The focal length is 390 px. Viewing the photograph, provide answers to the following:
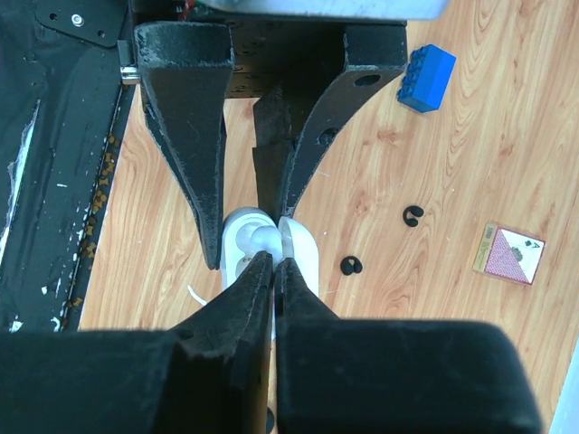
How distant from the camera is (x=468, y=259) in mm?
524

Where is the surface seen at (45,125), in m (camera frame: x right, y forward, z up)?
(-0.229, 0.361, 0.086)

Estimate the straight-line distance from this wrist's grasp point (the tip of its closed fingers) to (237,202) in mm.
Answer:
282

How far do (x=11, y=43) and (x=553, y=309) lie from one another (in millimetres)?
751

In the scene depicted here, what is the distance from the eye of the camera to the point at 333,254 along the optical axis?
465 mm

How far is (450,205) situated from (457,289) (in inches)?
4.61

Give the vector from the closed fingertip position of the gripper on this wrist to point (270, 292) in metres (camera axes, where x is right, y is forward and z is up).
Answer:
(0.000, -0.041, -0.004)

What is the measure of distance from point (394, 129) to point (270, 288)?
40.0 cm

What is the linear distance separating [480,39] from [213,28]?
50.8 centimetres

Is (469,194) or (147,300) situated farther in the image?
(469,194)

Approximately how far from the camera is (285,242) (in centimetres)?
15.7

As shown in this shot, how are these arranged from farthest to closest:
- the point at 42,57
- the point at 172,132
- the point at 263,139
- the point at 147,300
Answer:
1. the point at 147,300
2. the point at 42,57
3. the point at 263,139
4. the point at 172,132

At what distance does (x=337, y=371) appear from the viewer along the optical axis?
0.104ft

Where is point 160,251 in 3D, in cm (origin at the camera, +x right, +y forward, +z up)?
(-13.5, 40.8, -3.6)

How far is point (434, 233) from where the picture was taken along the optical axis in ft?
1.65

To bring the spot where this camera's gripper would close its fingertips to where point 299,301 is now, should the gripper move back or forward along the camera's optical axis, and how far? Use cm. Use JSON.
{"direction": "back", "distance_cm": 5.4}

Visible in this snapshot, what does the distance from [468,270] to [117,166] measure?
1.493 ft

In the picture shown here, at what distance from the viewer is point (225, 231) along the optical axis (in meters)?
0.16

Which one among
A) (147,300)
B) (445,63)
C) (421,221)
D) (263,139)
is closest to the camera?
(263,139)

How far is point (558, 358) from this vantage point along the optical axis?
1.965 feet

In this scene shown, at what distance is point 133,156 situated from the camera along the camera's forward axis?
38.8 cm

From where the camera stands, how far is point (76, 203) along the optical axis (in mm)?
379

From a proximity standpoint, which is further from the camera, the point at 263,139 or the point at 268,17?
the point at 263,139

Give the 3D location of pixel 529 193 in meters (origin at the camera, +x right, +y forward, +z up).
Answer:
(0.337, 0.540, 0.033)

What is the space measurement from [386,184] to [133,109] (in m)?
0.29

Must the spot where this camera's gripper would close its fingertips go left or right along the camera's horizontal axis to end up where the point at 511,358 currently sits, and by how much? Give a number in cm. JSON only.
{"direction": "right", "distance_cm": 2.4}

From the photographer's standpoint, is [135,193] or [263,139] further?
[135,193]
